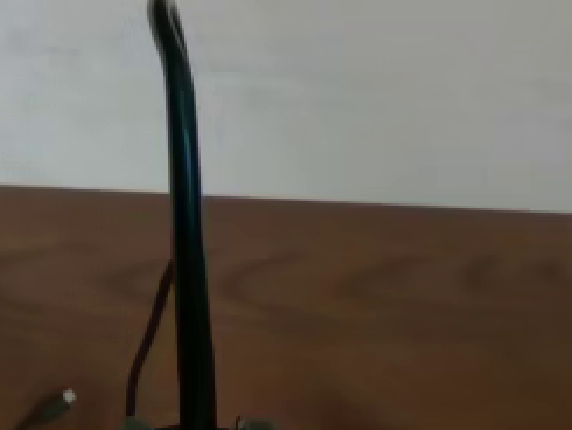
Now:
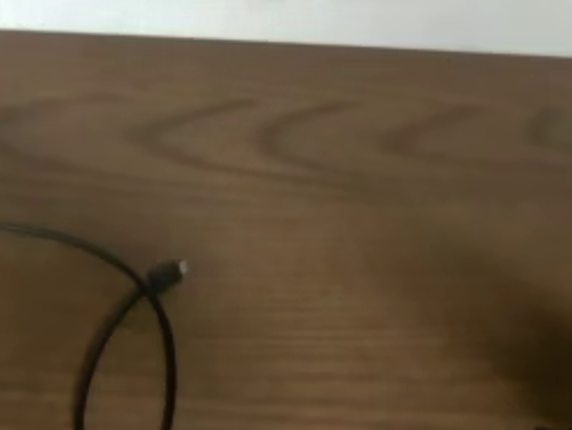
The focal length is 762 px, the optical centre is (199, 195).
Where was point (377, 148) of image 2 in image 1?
[329, 294]
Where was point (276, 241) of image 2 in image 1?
[237, 380]
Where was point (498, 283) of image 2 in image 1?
[442, 419]
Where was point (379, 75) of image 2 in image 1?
[331, 228]
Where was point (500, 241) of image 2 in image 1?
[444, 380]
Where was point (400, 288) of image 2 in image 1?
[352, 424]
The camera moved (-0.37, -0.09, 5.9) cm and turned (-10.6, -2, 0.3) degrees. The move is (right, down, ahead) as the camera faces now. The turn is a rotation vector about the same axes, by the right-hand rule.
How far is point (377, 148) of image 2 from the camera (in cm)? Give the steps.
Match in image 1: (329, 294)
Lens distortion: small
Without the rotation = (329, 294) rotated by (10.6, 2, -0.3) degrees = (356, 152)
Shift in x = 356 - 377 = -21 px
Pixels from centre = 356 - 199 = 157 px
Depth = (focal length * move right - pixels from centre * move ahead) / shift = (762 * (-0.37) - 157 * 5.9) / (-21) = (-281.94 - 926.3) / (-21) = -1208.24 / (-21) = 57.5 cm
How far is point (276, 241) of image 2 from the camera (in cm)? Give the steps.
Match in image 1: (237, 380)
Lens distortion: small
Without the rotation = (237, 380) rotated by (10.6, 2, -0.3) degrees = (263, 236)
Shift in x = 263 - 276 = -13 px
Pixels from centre = 263 - 199 = 64 px
Depth = (focal length * move right - pixels from centre * move ahead) / shift = (762 * (-0.37) - 64 * 5.9) / (-13) = (-281.94 - 377.6) / (-13) = -659.54 / (-13) = 50.7 cm
